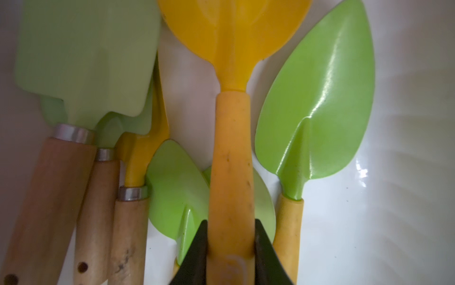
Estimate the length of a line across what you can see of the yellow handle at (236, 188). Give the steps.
Physical size ~ 1.9 cm
Opposite edges: (210, 188), (253, 188)
Size in the image = 253 - 210 = 43 px
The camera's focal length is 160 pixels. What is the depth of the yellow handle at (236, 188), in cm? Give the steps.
Distance = focal length * physical size / size in the image = 160 * 1.9 / 43 = 7.1 cm
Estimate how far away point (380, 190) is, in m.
0.11
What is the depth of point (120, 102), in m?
0.09
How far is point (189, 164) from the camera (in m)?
0.11
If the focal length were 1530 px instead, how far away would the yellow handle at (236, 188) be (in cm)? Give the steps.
Distance = focal length * physical size / size in the image = 1530 * 1.9 / 43 = 67.6 cm
